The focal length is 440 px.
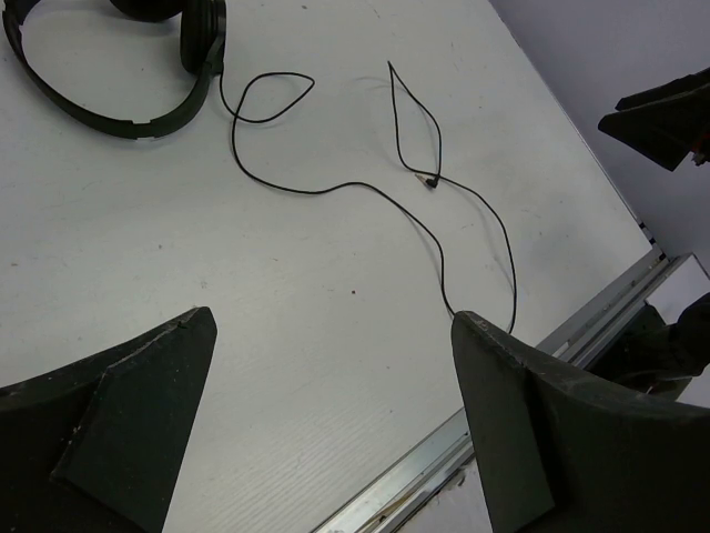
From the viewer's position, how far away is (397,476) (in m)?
0.36

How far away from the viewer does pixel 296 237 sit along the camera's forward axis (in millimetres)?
402

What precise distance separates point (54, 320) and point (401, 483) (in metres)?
0.29

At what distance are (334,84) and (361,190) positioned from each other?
0.14 meters

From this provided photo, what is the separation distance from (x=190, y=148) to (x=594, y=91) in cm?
67.7

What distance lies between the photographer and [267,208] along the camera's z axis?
0.40 m

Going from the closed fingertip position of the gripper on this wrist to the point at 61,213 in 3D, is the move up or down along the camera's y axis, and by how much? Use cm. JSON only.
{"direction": "up", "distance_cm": 5.9}

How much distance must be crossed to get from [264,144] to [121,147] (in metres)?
0.13

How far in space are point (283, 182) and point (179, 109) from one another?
109mm

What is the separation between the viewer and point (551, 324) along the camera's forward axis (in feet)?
1.67

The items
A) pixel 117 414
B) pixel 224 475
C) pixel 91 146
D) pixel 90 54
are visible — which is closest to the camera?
pixel 117 414

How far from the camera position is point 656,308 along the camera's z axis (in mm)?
610

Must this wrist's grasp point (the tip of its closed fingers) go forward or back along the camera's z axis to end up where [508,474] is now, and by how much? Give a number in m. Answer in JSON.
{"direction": "back", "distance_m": 0.051}

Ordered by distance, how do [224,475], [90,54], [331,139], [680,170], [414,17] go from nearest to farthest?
[224,475] → [90,54] → [331,139] → [414,17] → [680,170]

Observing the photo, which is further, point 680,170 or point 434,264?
point 680,170

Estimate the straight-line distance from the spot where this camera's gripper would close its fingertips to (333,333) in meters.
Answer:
0.24

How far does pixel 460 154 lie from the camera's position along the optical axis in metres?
0.55

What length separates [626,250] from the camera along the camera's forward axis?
2.096 ft

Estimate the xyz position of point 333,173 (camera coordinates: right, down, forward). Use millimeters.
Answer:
(-14, -99, 447)

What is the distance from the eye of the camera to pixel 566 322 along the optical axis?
52.2cm

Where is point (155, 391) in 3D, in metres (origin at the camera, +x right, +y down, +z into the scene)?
(-0.047, 0.030, 0.108)

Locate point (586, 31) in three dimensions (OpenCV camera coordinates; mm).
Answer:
(391, -389, 702)

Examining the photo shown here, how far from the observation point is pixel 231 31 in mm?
456

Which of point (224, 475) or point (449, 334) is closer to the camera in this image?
point (224, 475)

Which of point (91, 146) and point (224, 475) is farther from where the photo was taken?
point (91, 146)

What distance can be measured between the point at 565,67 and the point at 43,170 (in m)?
0.78

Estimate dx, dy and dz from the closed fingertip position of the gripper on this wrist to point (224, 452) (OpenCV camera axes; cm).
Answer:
(-8.2, 11.4, 16.1)
